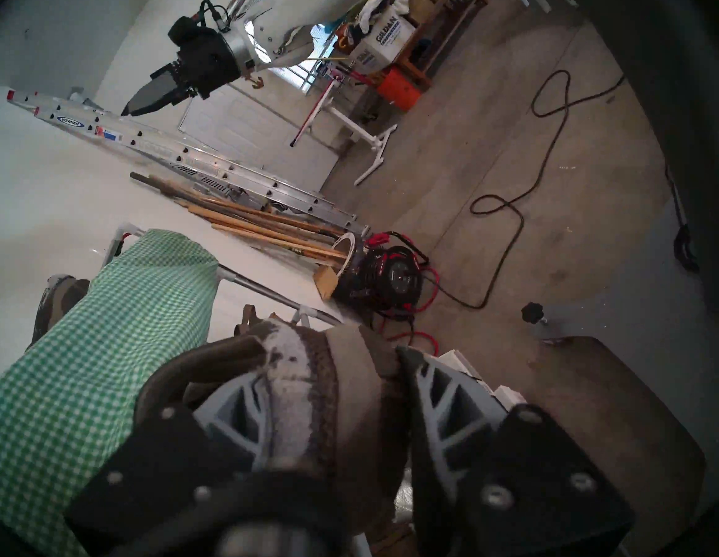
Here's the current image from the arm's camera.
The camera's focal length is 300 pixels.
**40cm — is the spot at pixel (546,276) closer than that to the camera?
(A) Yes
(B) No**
(B) No

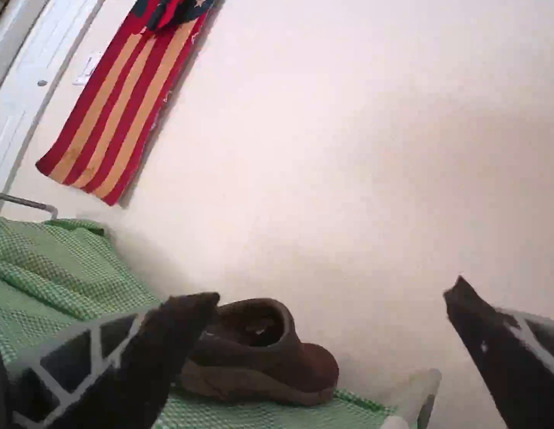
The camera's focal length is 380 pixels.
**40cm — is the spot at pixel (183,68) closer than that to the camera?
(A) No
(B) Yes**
(A) No

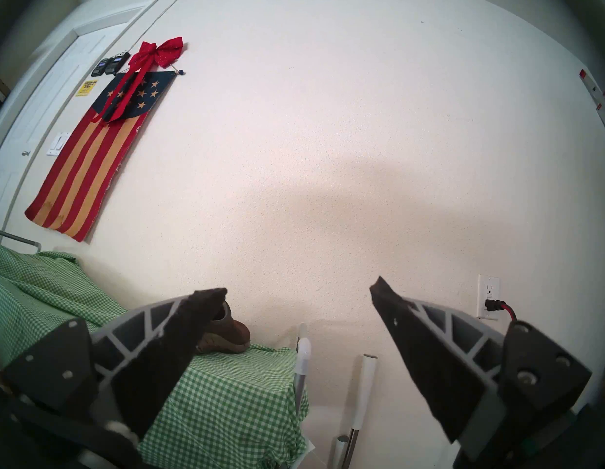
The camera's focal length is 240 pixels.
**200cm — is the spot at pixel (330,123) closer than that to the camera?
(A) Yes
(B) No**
(A) Yes

